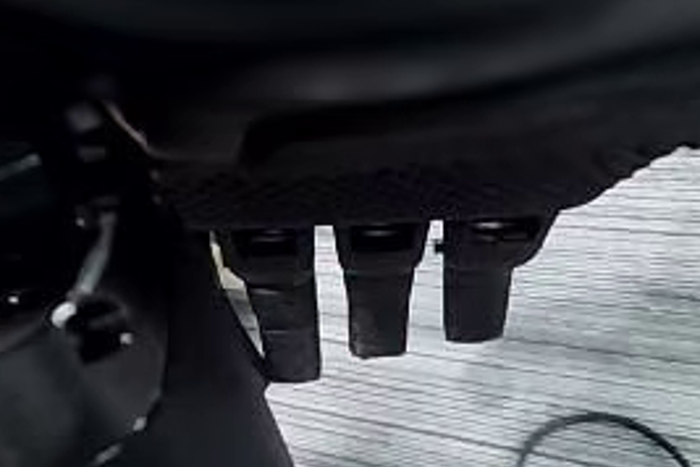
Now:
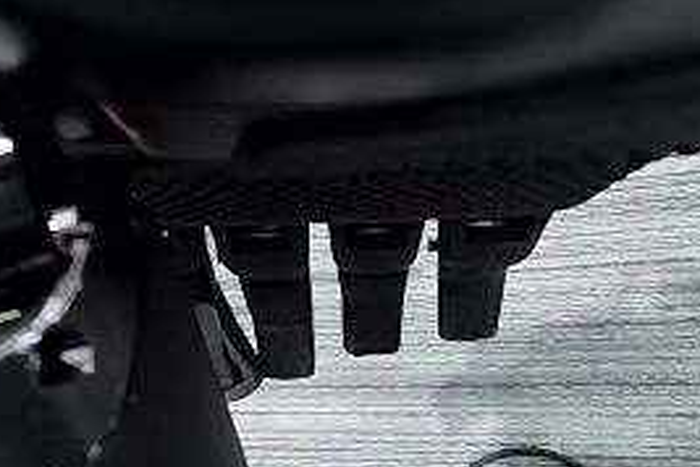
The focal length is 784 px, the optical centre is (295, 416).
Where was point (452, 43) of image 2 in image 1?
on the gripper
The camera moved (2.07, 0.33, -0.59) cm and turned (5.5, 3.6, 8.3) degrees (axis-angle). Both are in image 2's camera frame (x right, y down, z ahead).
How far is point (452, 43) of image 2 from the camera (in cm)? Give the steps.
Match in image 1: it moves with the camera, so can't triangulate
Estimated depth: about 4.9 cm
